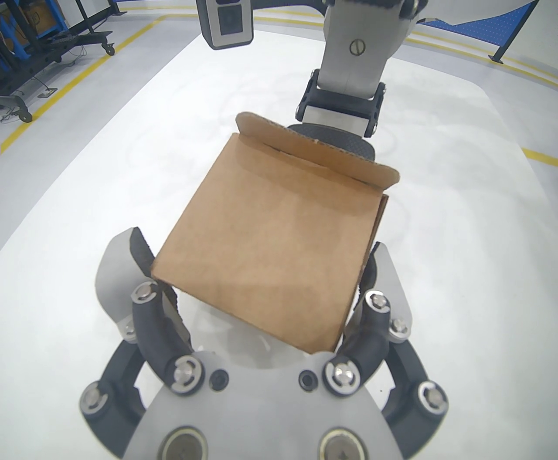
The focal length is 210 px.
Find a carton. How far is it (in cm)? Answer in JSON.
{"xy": [270, 236], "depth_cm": 9.7}
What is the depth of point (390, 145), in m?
0.263
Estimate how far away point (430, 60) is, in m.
1.835
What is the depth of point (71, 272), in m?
0.161
